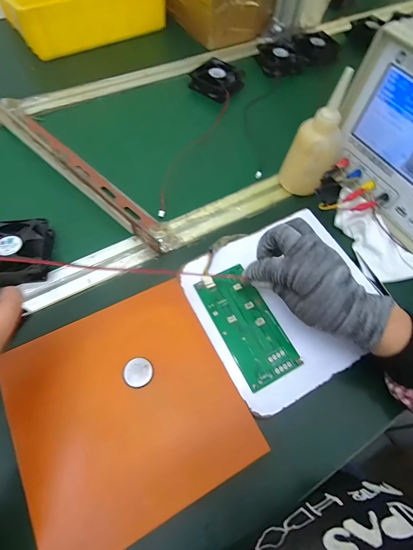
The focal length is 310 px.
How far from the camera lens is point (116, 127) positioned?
0.528m

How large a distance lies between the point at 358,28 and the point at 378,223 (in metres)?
0.585

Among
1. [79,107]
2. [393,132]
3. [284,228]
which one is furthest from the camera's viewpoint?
[79,107]

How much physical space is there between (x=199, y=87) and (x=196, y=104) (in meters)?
0.038

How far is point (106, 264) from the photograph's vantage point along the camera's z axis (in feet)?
1.260

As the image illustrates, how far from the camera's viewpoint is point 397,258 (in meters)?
0.402

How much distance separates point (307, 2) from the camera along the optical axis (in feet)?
2.025

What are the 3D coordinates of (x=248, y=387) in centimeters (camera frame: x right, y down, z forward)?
(4.3, 11.6, 31.5)

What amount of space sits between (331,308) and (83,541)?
280mm

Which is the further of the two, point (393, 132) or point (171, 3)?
point (171, 3)

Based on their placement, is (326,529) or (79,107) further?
(79,107)

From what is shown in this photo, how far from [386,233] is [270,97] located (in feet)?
1.101

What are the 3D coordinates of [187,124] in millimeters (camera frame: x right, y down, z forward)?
(-34, -269, 541)

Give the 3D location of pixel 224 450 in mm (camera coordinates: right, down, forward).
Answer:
(17, 163, 286)

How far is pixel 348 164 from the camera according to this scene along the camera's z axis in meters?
0.434

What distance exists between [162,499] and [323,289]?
23.3cm

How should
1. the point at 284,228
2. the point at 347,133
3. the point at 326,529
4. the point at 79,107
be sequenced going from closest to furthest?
the point at 326,529 → the point at 284,228 → the point at 347,133 → the point at 79,107

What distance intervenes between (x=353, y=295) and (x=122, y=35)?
0.678 metres

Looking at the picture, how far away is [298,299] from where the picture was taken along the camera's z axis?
296 mm

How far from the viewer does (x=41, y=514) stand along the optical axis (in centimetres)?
25.0

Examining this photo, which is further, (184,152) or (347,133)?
(184,152)

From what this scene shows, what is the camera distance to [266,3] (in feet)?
2.011

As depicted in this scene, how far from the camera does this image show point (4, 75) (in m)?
0.549
